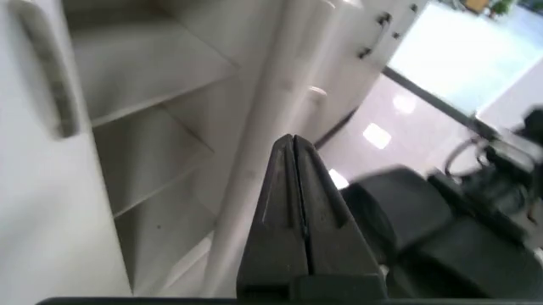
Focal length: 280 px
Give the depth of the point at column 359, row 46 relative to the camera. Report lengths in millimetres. Approximately 628 mm.
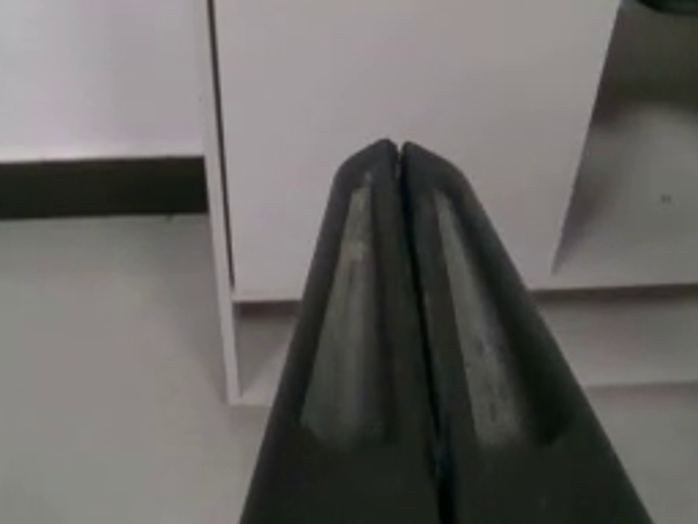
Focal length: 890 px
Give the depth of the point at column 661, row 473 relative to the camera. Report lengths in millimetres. Approximately 513 mm.
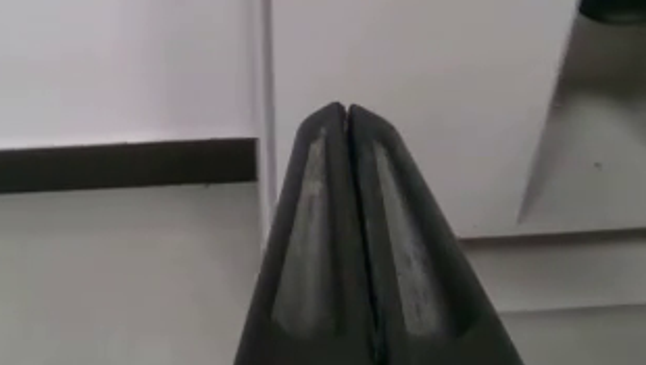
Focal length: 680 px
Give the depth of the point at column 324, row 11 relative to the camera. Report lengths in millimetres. Approximately 367 mm.
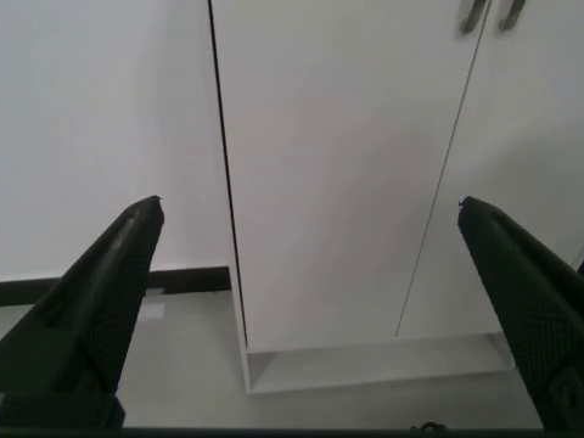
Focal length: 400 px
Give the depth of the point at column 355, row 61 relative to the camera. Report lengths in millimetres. Approximately 266 mm.
